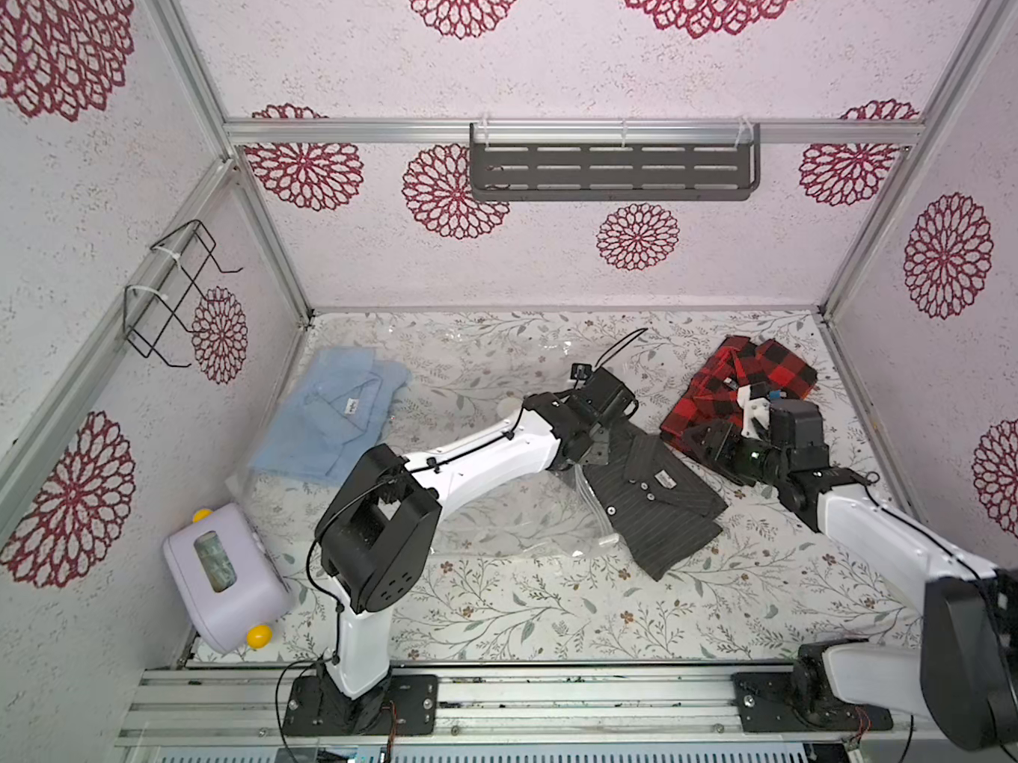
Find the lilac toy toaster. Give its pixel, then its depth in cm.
(230, 588), 76.3 cm
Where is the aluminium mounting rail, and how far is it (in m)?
(524, 709), 0.766 m
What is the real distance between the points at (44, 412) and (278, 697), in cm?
44.4
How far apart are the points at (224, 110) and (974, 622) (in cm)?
117.2
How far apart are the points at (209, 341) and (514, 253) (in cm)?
59.0
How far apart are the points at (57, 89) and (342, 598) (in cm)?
66.3
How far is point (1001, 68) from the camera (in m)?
0.817
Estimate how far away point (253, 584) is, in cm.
78.2
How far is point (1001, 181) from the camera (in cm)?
82.2
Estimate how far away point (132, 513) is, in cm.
76.6
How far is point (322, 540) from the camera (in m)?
0.519
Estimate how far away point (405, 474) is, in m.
0.512
